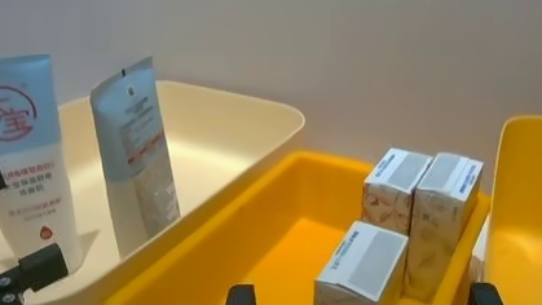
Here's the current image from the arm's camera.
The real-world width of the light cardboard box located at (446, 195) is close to 3.4 cm.
